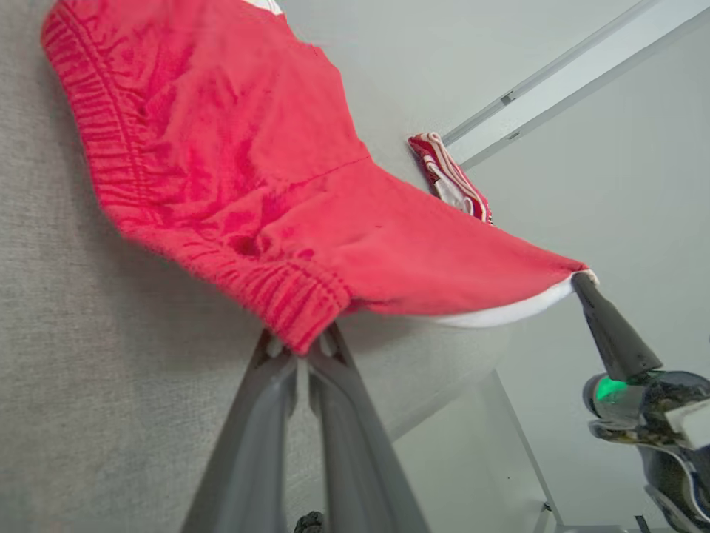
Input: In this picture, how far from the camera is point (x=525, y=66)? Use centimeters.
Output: 113.6 centimeters
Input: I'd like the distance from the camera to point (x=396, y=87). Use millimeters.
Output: 1058 millimeters
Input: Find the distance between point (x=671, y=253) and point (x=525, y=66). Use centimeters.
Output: 64.4 centimeters
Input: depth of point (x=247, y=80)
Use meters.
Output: 0.188 meters
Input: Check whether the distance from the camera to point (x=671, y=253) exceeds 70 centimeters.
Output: yes
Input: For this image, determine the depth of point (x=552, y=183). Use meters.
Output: 1.131 meters
